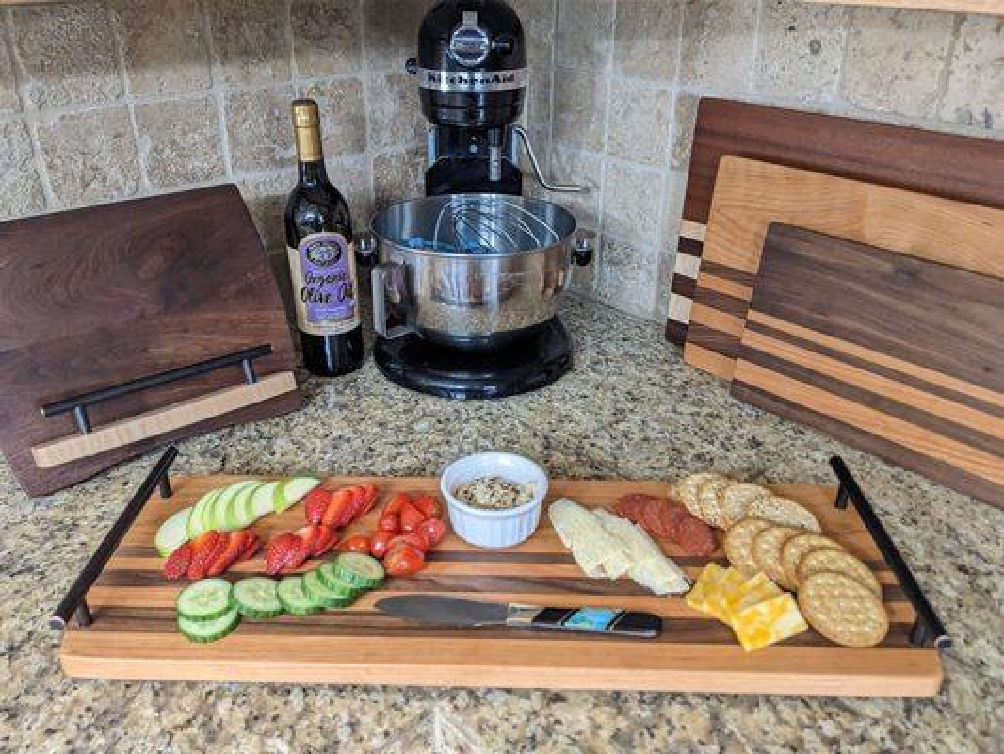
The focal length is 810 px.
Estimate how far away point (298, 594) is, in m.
0.649
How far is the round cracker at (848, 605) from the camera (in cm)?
62.3
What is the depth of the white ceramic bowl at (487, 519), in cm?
72.3
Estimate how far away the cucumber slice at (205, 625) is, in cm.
62.2
